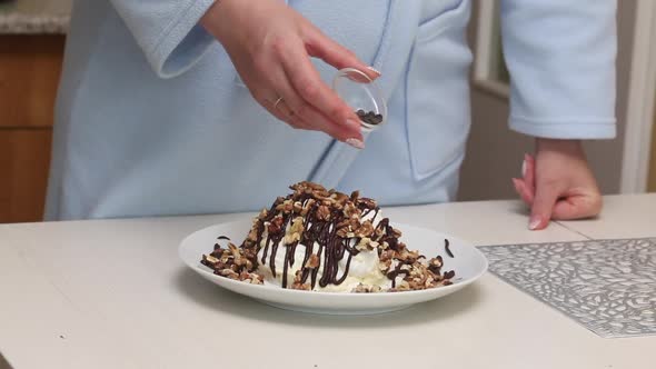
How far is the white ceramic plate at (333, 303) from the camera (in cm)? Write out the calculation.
Edges: (179, 257), (488, 265)
Actual size ≈ 25.3 cm
Size in the image = √((488 − 179)² + (265 − 257)²) = 309 px
Focal length ≈ 1520 px
Distance = focal length × actual size / size in the image = 1520 × 25.3 / 309 = 124.5 cm
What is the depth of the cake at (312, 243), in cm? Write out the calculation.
Edges: (204, 254), (451, 283)
Actual size ≈ 20.7 cm
Size in the image = √((451 − 204)² + (283 − 254)²) = 249 px
Distance = focal length × actual size / size in the image = 1520 × 20.7 / 249 = 126.4 cm
